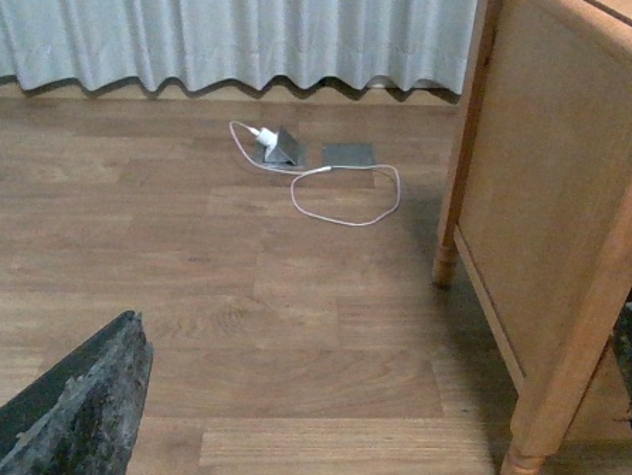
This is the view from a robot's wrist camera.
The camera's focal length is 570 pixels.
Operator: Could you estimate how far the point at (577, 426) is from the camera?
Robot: 56.1 cm
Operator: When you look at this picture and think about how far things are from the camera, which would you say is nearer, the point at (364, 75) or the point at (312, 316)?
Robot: the point at (312, 316)
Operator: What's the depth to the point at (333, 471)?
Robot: 67.1 cm
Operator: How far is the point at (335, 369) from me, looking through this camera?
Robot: 80.2 cm
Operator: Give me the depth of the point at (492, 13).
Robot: 65.4 cm
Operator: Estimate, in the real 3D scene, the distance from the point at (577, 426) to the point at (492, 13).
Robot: 46.3 cm
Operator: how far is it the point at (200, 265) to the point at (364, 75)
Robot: 87.1 cm
